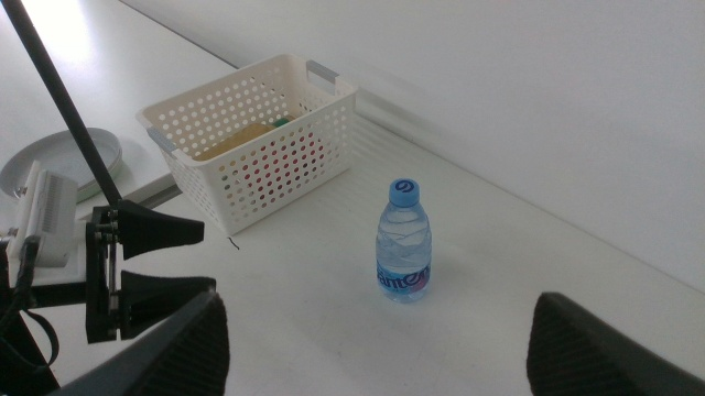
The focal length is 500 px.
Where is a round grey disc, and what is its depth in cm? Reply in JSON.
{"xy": [61, 160], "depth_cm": 79.8}
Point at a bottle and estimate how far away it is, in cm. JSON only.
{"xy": [404, 242], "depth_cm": 52.8}
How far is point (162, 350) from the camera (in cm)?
8.7
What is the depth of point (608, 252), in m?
0.662
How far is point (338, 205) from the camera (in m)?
0.746
